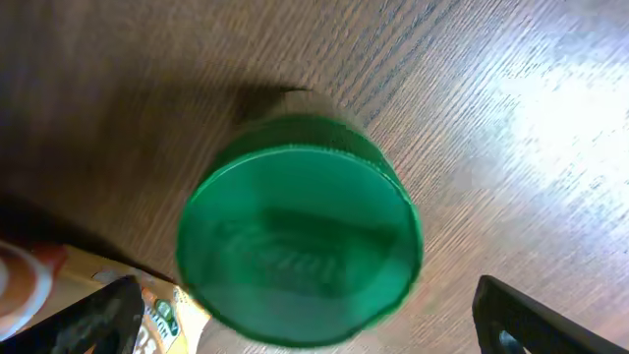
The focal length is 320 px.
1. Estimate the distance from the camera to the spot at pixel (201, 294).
Approx. 8.8 cm
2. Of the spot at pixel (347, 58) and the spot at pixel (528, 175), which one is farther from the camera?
The spot at pixel (528, 175)
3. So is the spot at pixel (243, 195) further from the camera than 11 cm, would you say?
No
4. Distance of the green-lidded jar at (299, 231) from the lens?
Approx. 8.1 cm
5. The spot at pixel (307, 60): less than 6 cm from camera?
No
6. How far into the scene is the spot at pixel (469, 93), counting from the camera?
Approx. 15.2 cm
